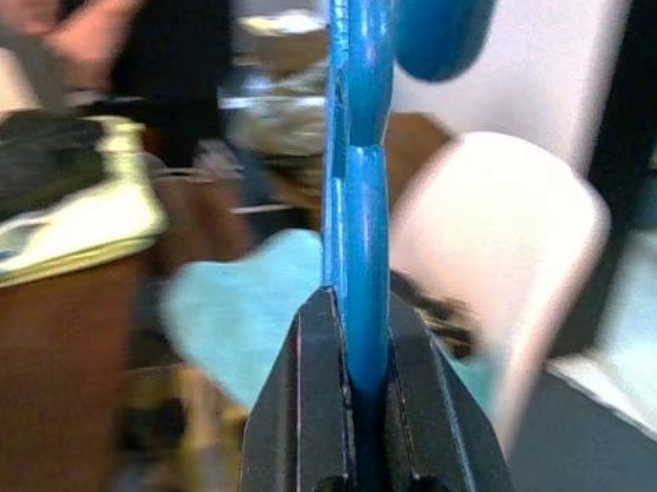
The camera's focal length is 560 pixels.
How far does the camera sit from the point at x=600, y=91?
[A] 19.5 in
[B] 77.5 in
[C] 38.9 in
[D] 154.3 in
C
How far does the camera sit from the point at x=253, y=442?
[A] 7.5 in
[B] 2.8 in
[C] 4.6 in
[D] 1.7 in
B
How far does the camera sit from the point at x=76, y=272?
[A] 50.6 in
[B] 19.6 in
[C] 31.5 in
B
How far does the camera sit from the point at x=393, y=473?
[A] 1.1 in
[B] 2.8 in
[C] 4.4 in
[D] 1.8 in
B
How far does the camera sit from the point at x=36, y=234?
[A] 20.5 in
[B] 45.9 in
[C] 13.7 in
[D] 30.6 in
A
How far does the camera sit from the point at x=642, y=47?
[A] 141.1 in
[B] 36.5 in
[C] 71.7 in
[D] 277.3 in
B
